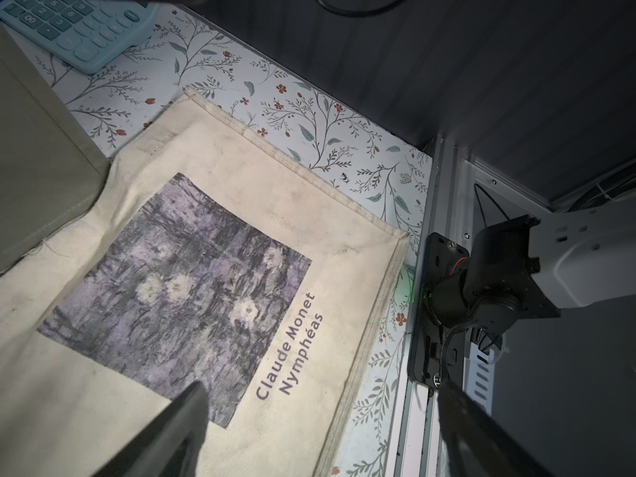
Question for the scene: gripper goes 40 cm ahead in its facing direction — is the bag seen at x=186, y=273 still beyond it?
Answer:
No.
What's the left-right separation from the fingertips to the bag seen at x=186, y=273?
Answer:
Left by 14.2 cm.
